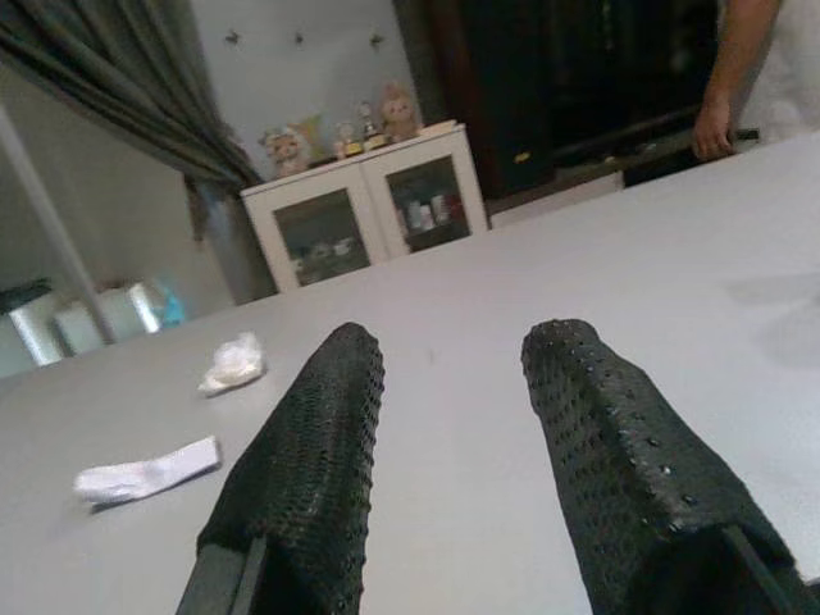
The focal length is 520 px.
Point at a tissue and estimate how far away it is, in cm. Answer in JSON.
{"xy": [232, 364], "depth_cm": 49.6}
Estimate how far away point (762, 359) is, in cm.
30.9
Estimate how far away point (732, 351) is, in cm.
32.5
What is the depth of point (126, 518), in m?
0.34
